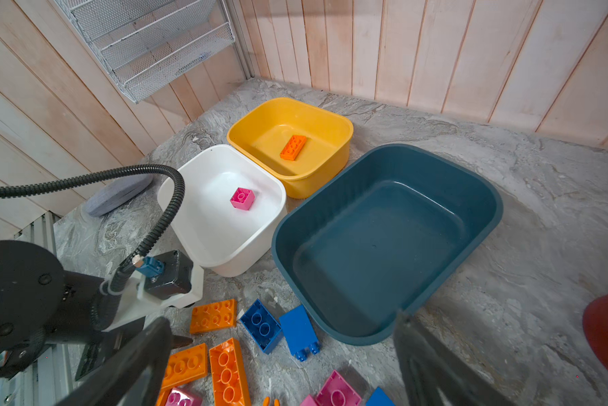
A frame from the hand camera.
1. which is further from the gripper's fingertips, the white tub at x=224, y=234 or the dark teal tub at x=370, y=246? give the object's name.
The white tub.
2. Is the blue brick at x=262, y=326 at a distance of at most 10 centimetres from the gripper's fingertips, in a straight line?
No.
